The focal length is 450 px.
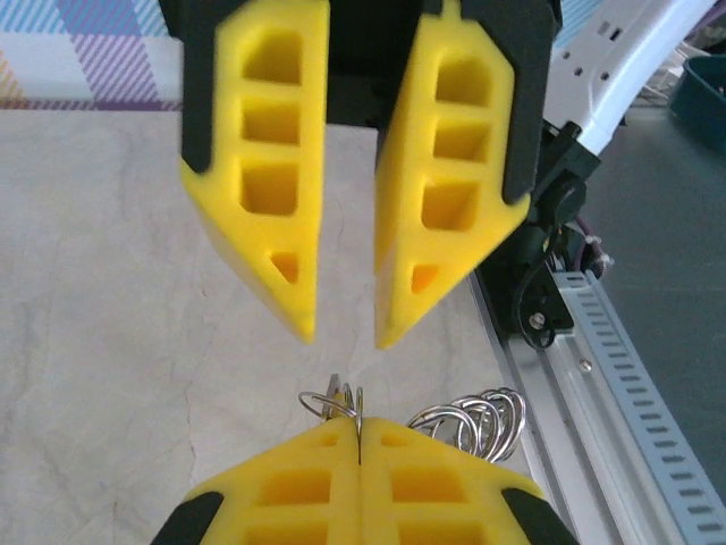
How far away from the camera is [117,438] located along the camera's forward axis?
0.310 meters

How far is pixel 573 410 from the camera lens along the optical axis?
1.135 ft

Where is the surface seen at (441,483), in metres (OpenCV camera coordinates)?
(0.014, 0.034, 0.072)

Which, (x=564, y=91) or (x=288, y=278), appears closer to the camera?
(x=288, y=278)

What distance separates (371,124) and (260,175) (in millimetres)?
69

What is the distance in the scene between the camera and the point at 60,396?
0.326 metres

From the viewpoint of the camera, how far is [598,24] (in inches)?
12.06

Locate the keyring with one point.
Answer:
(482,412)

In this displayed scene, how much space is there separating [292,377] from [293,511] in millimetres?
297

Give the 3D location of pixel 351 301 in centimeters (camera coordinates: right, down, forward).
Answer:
(-0.5, 2.5, 40.1)

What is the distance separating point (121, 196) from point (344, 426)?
472 mm

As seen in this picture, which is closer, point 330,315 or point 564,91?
point 564,91

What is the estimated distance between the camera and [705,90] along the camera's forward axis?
1.966 feet

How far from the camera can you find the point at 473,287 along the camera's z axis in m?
0.420

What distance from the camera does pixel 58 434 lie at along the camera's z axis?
12.16 inches

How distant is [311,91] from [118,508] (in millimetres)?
308

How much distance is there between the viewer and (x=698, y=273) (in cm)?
44.8

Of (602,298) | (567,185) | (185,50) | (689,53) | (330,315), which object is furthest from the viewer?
(689,53)
